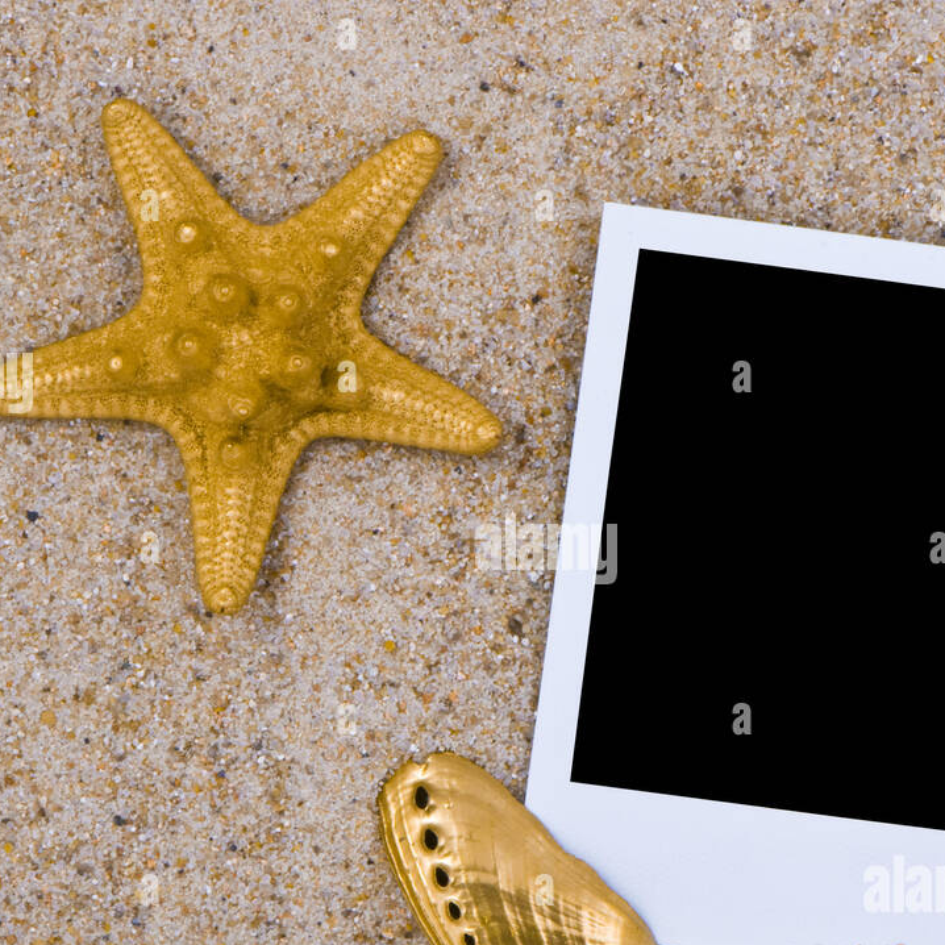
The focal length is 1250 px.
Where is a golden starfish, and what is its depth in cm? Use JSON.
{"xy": [249, 341], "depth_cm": 17.4}
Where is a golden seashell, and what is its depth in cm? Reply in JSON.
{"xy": [517, 908], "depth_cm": 18.4}
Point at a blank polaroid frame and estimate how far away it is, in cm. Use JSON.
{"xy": [856, 583], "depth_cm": 18.8}
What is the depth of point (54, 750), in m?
0.188
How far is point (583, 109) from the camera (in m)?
0.187
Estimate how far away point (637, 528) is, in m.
0.188
